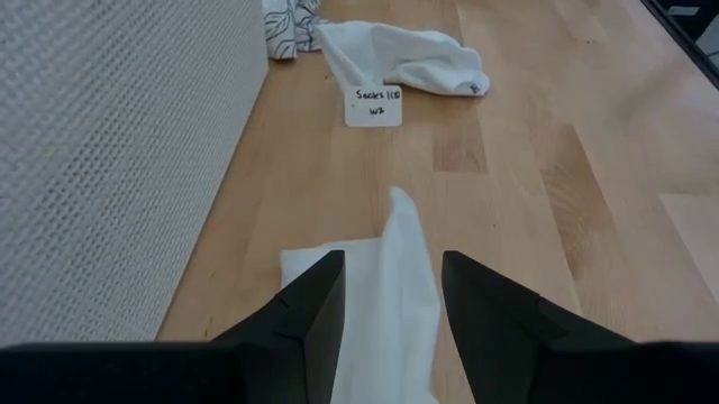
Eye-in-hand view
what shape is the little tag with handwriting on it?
a rectangle with rounded corners
What depth would a depth sensor at the camera report for the paper label at [376, 103], in centimetres? Reply in plain English.
Estimated at 31.2 centimeters.
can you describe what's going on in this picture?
two dark gripper fingers are reaching over a light brown tabletop toward a piece of white fabric. further back there's another white cloth item that looks like a sock, with a handwritten tag by it and some patterned fabric behind. a pale textured surface takes up the left side.
How big a vertical shift, in the gripper's frame, aims the gripper at the paper label at [376, 103], in centimetres? Reply in plain English.
Just 3.1 centimeters up.
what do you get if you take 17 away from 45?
28
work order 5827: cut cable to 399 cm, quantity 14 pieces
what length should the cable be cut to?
399 cm
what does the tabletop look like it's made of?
it looks like it's made of wood, or something with a wood-grain finish.
